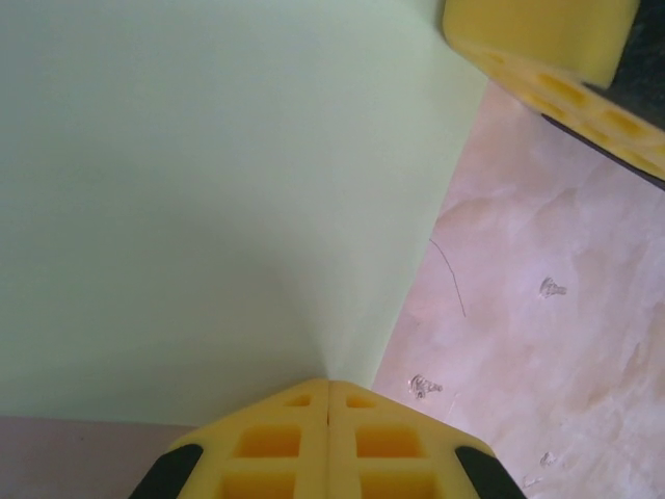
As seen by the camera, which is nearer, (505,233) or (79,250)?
(79,250)

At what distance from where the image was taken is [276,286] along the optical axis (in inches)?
3.23

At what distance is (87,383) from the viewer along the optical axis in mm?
70

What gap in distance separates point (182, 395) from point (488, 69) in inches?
3.61

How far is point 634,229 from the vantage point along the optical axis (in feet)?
0.462

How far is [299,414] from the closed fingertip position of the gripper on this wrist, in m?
0.021

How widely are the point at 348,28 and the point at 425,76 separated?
0.020 meters

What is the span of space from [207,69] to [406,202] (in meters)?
0.049

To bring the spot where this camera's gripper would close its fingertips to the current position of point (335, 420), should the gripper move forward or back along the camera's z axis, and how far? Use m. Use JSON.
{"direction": "back", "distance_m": 0.022}

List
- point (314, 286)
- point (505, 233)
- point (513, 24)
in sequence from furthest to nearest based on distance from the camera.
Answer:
point (505, 233) → point (314, 286) → point (513, 24)

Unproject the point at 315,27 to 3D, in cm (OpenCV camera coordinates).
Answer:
(-0.2, -4.1, 7.3)

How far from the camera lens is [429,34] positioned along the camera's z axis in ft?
0.278

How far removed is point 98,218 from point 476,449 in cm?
6.9

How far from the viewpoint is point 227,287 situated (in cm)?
7.7

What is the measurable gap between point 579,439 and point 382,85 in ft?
0.518

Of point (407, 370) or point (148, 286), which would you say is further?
point (407, 370)

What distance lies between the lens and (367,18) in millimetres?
78

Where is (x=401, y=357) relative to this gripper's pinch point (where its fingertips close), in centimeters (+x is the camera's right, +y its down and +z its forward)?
(1.8, -0.8, 0.9)

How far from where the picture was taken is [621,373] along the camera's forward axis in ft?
0.533

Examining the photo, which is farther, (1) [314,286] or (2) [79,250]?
(1) [314,286]

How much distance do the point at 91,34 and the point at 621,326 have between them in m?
0.184

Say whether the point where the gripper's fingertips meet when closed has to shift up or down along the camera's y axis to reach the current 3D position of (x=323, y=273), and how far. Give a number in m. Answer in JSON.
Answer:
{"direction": "up", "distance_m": 0.030}

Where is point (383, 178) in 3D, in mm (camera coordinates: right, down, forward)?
(12, -16, 88)

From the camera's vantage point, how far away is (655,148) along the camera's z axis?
6.8 centimetres

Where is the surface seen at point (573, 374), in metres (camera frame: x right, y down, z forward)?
(0.088, 0.044, 0.145)

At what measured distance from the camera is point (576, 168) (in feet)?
0.387

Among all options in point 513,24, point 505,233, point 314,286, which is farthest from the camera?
point 505,233
